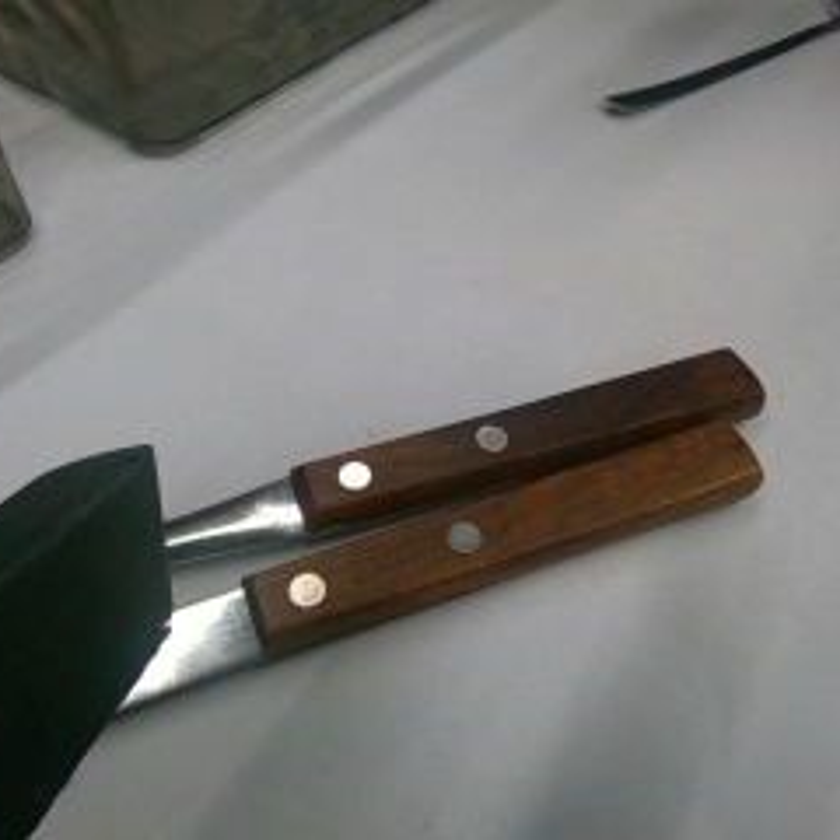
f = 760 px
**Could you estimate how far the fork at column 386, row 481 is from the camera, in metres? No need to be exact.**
Roughly 0.14 metres

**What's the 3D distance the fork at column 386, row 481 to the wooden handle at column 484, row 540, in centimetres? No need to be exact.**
Roughly 2 centimetres

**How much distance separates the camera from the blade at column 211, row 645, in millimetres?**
Roughly 122 millimetres

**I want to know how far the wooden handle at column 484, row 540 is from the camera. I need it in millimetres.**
Roughly 133 millimetres

